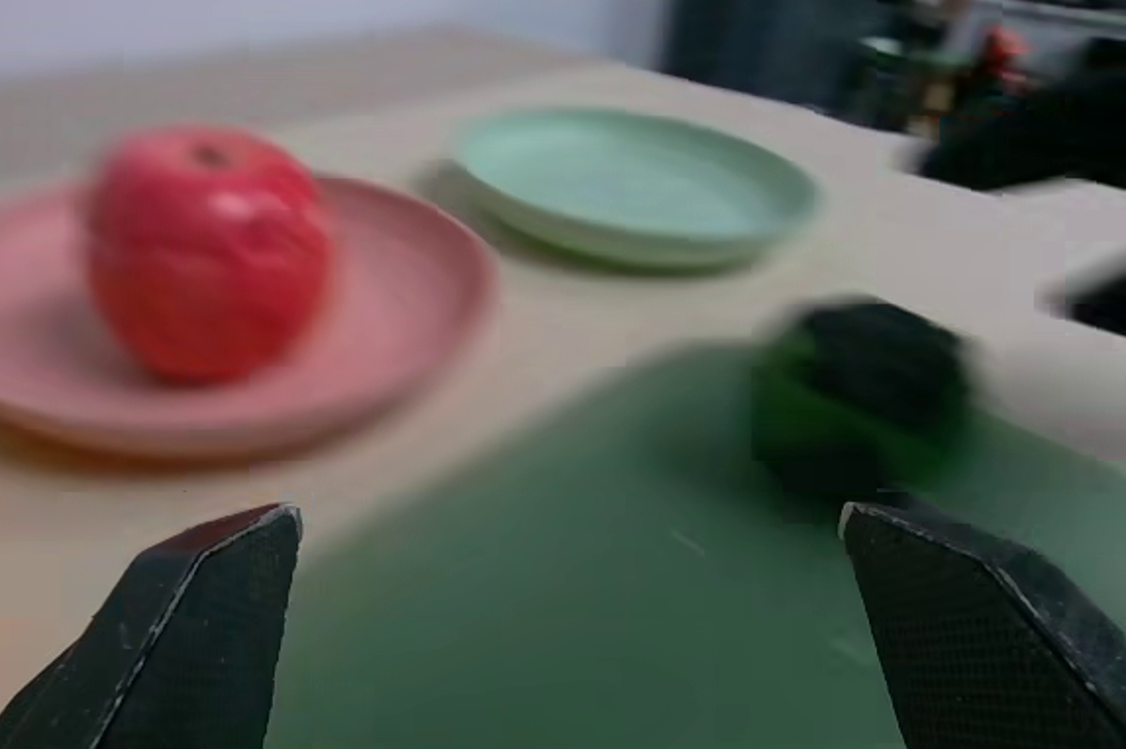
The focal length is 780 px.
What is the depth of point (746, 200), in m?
0.426
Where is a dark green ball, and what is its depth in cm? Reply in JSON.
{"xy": [860, 402], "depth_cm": 19.8}
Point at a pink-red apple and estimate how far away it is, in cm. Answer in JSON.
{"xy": [206, 216], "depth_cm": 21.2}
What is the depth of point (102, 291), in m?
0.224
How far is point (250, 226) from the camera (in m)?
0.219
